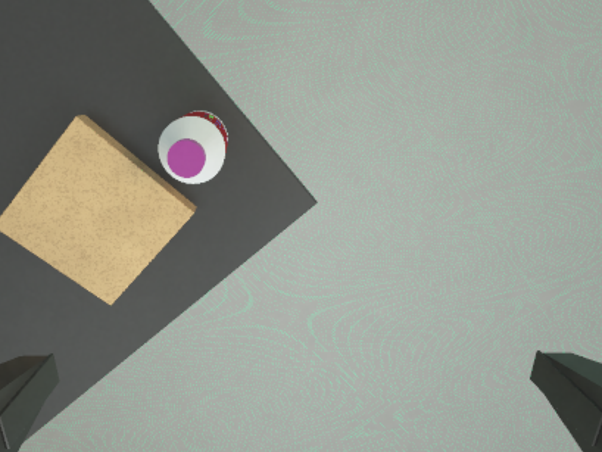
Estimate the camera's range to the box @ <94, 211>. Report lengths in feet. 1.4
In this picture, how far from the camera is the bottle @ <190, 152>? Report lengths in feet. 1.0
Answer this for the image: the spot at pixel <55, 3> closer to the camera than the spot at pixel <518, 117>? Yes
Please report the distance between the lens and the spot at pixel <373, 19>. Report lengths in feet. 4.2
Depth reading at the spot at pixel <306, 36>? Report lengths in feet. 4.2
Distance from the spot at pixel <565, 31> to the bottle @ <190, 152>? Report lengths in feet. 5.1
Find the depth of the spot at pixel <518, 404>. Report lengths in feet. 6.4
